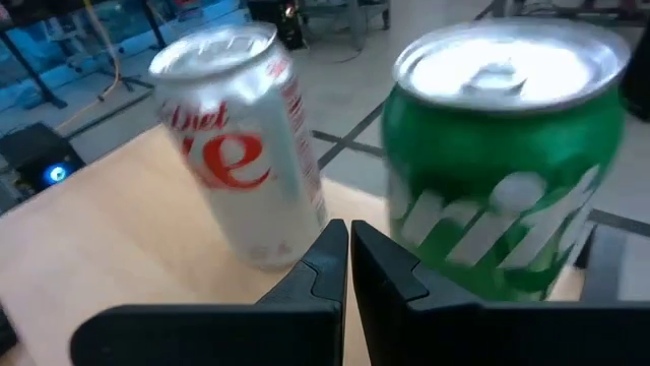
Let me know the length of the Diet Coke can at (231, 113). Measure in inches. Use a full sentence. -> The length of the Diet Coke can at (231, 113) is about 5.1 in.
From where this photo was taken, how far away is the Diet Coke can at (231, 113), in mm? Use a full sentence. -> Seen from the camera, the Diet Coke can at (231, 113) lies at a depth of 129 mm.
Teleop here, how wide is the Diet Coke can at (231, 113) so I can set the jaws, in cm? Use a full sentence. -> The physical width of the Diet Coke can at (231, 113) comes out to 5.8 cm.
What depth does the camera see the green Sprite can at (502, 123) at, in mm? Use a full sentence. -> The distance between the lens and the green Sprite can at (502, 123) is 78 mm.
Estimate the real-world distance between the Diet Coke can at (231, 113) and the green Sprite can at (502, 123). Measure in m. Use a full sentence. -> Measured in 3D, the distance from the Diet Coke can at (231, 113) to the green Sprite can at (502, 123) is 0.095 m.
